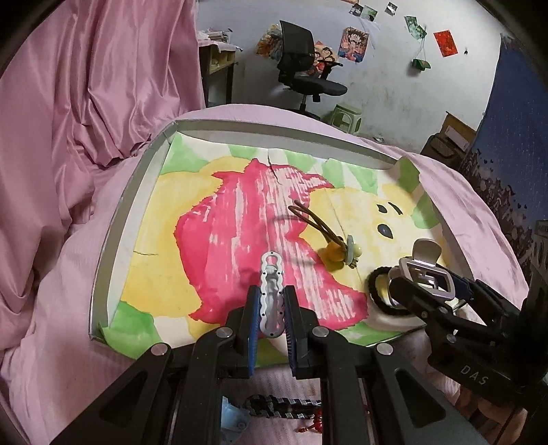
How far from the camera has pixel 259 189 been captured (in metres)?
0.204

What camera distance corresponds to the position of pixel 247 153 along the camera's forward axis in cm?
24.5

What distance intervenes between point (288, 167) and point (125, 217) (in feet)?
0.605

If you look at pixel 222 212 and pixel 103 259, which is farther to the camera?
pixel 222 212

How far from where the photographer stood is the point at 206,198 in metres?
0.183

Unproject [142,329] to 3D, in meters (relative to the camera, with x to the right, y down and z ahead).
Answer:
(-0.073, 0.052, 0.096)

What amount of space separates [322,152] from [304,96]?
1533 millimetres

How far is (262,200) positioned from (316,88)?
57.92 inches

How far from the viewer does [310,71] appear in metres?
1.436

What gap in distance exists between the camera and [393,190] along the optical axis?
10.76 inches

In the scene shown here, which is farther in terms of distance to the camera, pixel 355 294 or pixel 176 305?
pixel 355 294

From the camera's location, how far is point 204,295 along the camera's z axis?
0.421ft

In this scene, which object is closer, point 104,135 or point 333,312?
point 333,312

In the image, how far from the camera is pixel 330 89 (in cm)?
119.0

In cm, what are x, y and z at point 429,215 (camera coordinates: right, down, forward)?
(22.4, -3.2, 23.5)

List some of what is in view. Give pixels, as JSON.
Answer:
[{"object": "black hair tie", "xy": [373, 294]}]

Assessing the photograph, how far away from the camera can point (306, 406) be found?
93 millimetres

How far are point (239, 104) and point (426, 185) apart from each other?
0.455 metres
